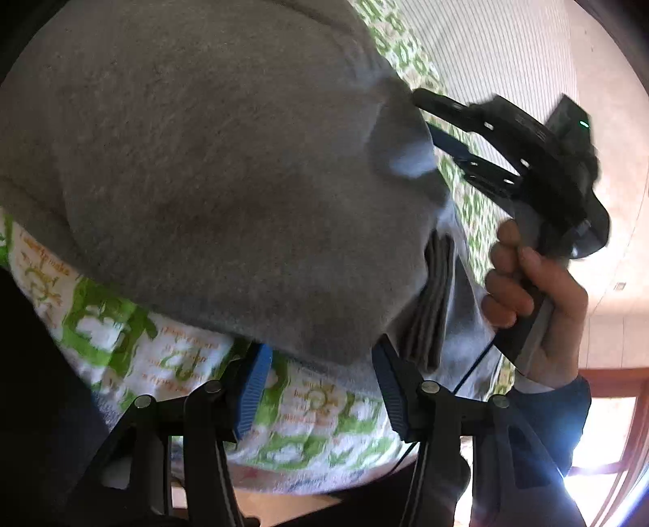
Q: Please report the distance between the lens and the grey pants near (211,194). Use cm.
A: It's 9.5 cm away.
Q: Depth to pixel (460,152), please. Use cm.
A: 19.2 cm or so.
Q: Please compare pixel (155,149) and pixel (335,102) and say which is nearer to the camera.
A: Pixel (155,149) is closer.
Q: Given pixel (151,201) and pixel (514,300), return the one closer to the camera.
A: Pixel (151,201) is in front.
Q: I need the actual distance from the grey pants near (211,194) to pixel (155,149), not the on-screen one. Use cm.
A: Approximately 3.3 cm.
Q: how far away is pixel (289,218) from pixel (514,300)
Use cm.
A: Straight line: 16.1 cm.
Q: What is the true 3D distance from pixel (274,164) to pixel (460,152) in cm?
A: About 18.7 cm, straight-line.
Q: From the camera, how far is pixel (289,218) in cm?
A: Around 11.4 cm.
